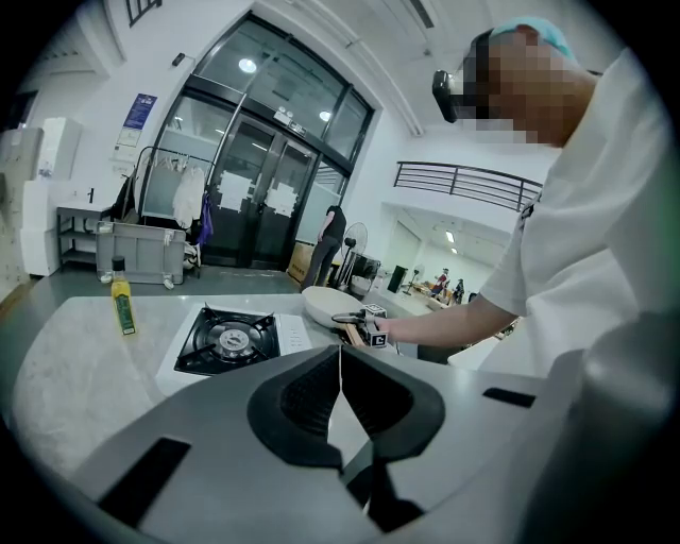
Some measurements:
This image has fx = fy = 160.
From where the picture was taken, point column 214, row 236 is about 2.1 m away.
In this image, the depth of the stove at column 228, row 339 is roughly 0.3 m.
Of point column 384, row 132 and point column 237, row 169, the more remote from the camera is point column 384, row 132.
The camera is separated from point column 463, row 227 by 3.3 m.
As the crow flies, point column 220, row 250 to the stove at column 228, row 339 is 2.6 m.
From the viewpoint of this photo, point column 220, row 250 is 2.2 m away.
